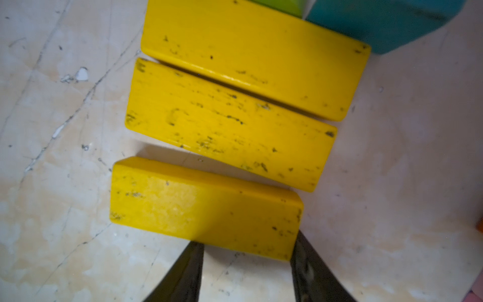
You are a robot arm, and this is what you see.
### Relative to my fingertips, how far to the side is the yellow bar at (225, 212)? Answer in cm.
left: 0.9

